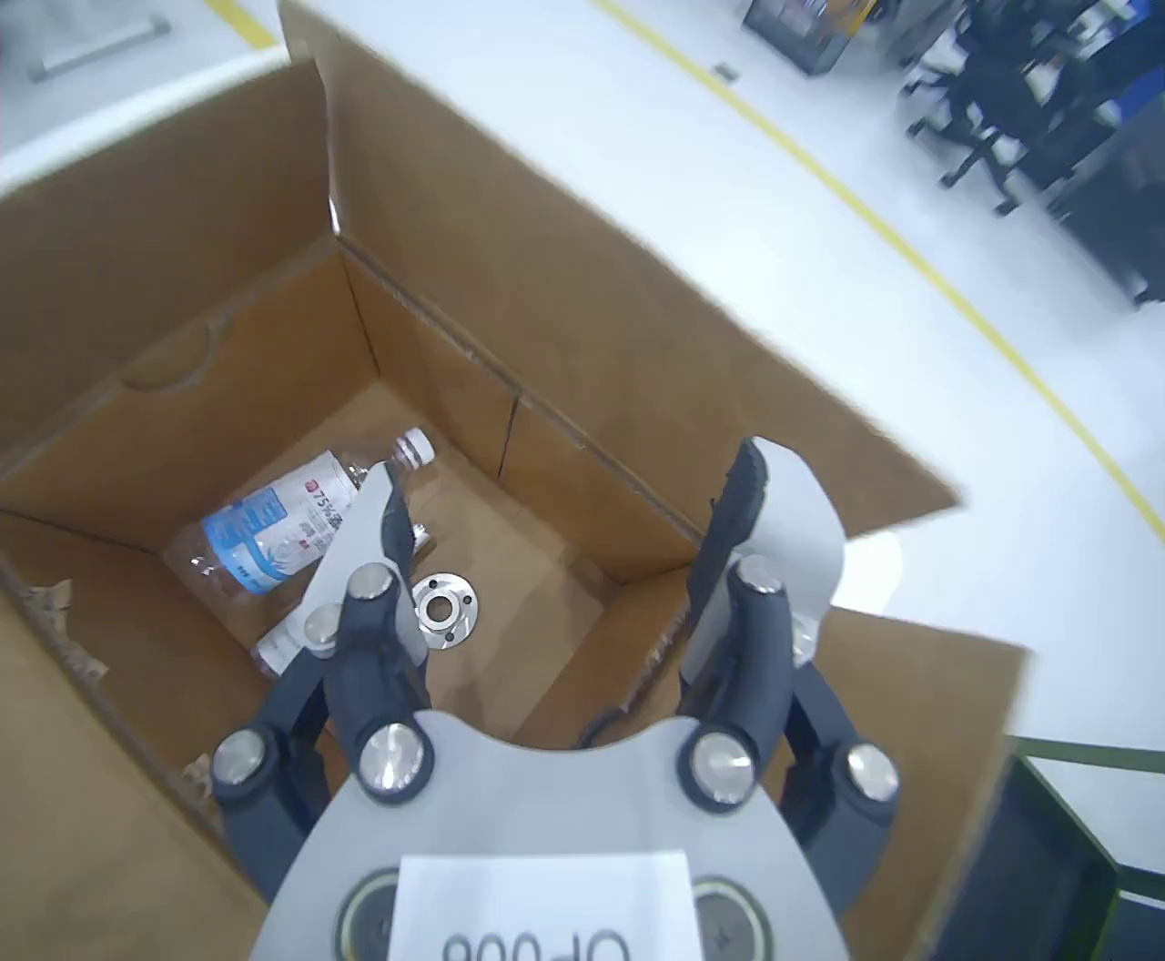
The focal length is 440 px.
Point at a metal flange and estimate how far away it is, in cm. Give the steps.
Location: (444, 610)
Endpoints: (437, 573), (458, 644)
Size in the image = √((458 - 437)² + (644 - 573)²) = 74 px
Physical size ≈ 5.7 cm
Depth = focal length · physical size / size in the image = 440 · 5.7 / 74 = 33.9 cm
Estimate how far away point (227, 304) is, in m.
0.23
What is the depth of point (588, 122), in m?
1.53
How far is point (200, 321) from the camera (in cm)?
22.2
